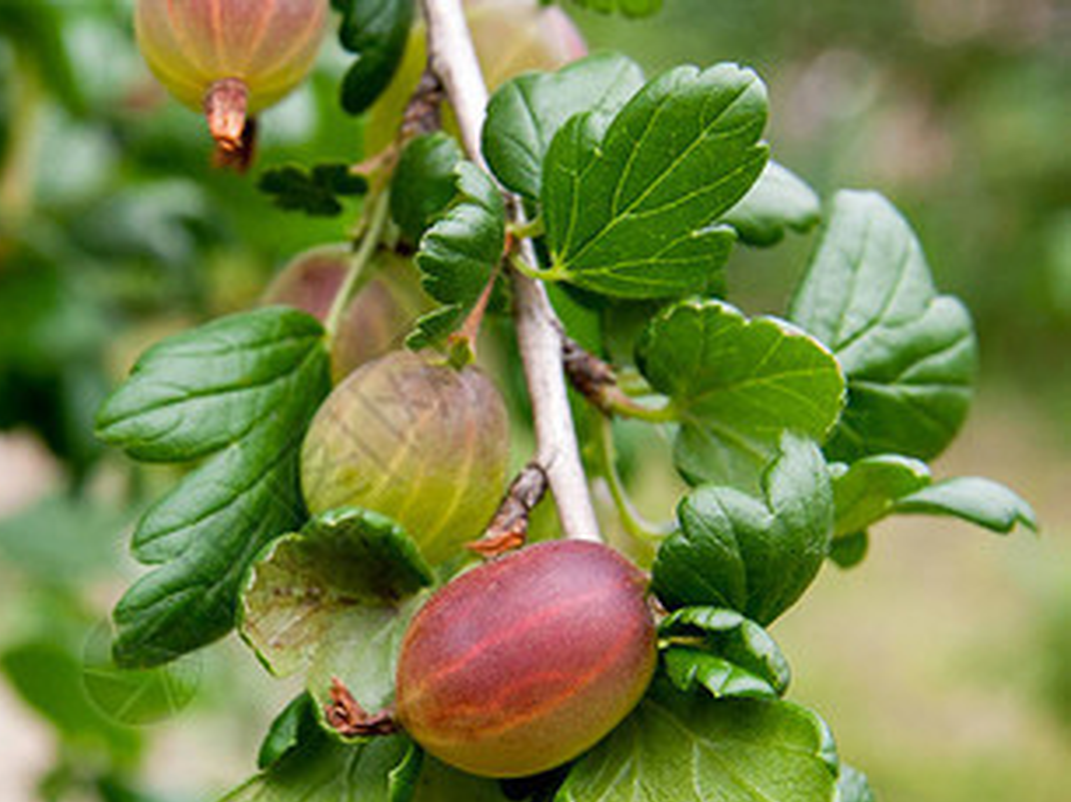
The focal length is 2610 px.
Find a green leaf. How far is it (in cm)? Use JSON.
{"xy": [236, 478], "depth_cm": 22.2}
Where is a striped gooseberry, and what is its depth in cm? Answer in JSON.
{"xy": [526, 660], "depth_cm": 19.6}
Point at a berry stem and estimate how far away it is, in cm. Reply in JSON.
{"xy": [362, 257], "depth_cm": 23.3}
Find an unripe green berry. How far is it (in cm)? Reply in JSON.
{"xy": [411, 450], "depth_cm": 21.1}
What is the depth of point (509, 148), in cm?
21.7
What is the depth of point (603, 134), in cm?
21.0
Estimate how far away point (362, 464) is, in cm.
21.3
